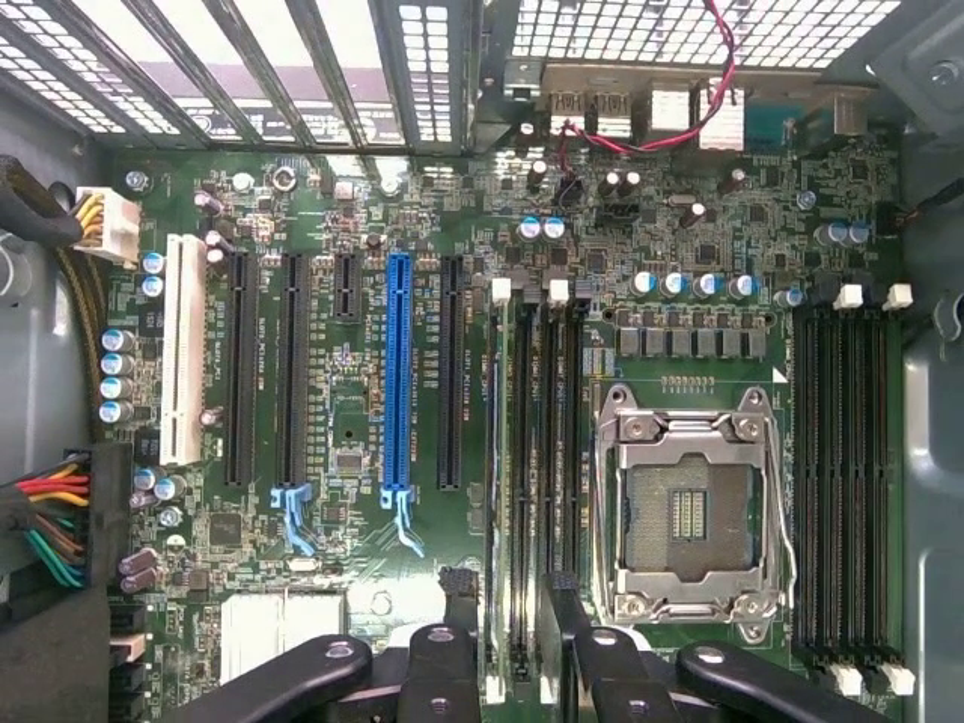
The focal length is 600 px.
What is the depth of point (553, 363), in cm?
23.6
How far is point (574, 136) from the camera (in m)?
0.228
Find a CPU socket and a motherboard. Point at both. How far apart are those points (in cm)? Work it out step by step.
CPU socket: pixel (687, 533), depth: about 23.5 cm
Motherboard: pixel (506, 368), depth: about 23.5 cm
Gap in the image plane: about 9.8 cm
Depth gap = 23.5 - 23.5 = 0.0 cm
Distance = sqrt(gap in the image plane^2 + depth gap^2) = sqrt(9.8^2 + 0.0^2) = 9.8 cm
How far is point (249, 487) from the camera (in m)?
0.232
